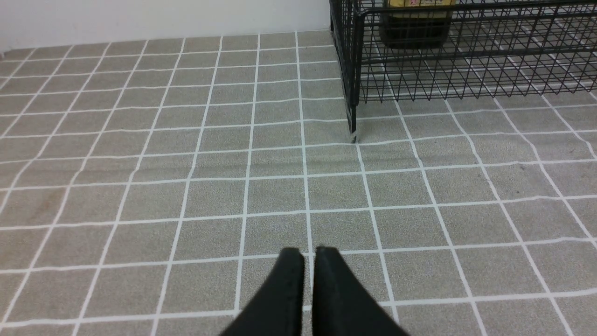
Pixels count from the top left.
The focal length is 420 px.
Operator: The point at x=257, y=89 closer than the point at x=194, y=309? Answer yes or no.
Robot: no
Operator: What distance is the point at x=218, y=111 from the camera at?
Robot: 422 millimetres
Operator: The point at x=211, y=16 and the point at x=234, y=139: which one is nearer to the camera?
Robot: the point at x=234, y=139
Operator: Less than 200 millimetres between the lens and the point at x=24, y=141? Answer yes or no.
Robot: no
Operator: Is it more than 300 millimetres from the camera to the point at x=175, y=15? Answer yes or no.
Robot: yes
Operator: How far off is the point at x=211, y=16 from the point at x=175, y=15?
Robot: 45 millimetres
